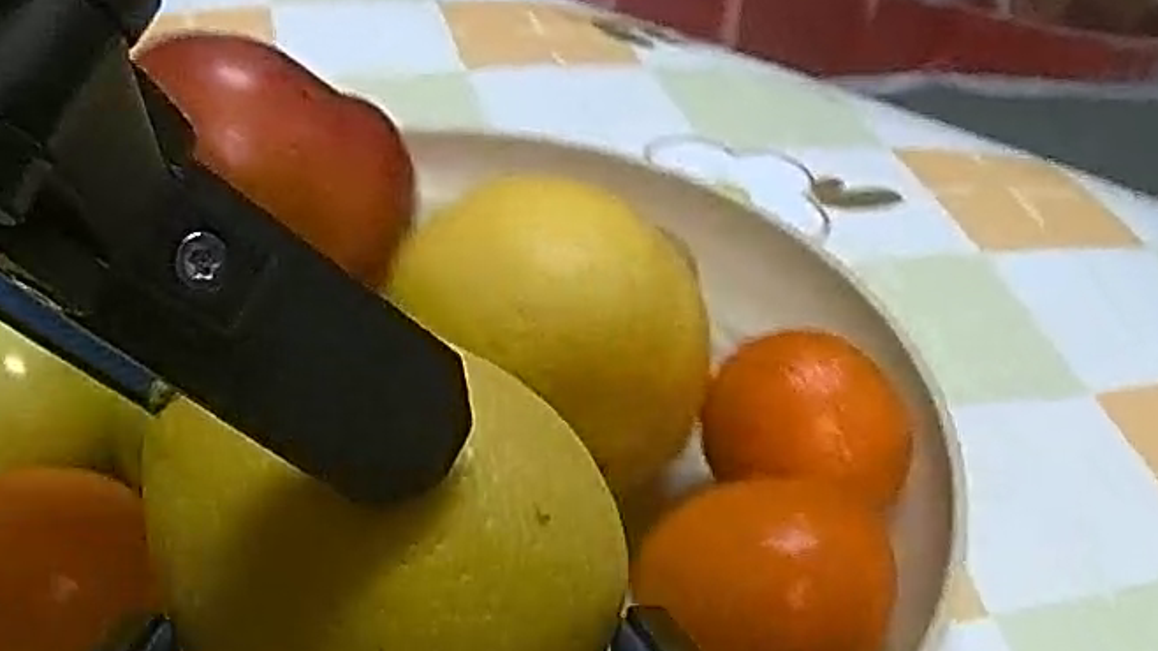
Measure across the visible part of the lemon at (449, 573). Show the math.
Real size ≈ 5.0 cm
Opposite edges: (170, 614), (624, 549)
Apparent size = √((624 - 170)² + (614 - 549)²) = 459 px
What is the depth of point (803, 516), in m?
0.19
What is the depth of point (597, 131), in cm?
36.1
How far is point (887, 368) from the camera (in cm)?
23.6
